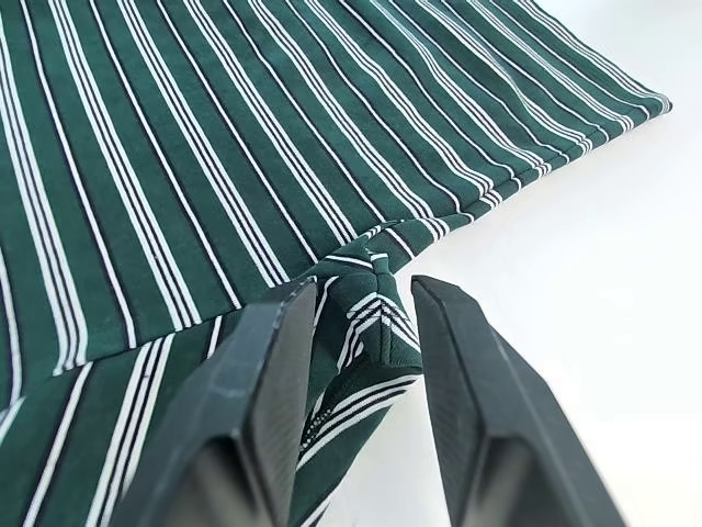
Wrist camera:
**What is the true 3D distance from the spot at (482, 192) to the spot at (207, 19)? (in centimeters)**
20.4 centimeters

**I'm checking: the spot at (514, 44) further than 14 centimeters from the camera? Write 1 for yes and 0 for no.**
1

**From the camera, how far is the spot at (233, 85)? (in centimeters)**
18.8 centimeters

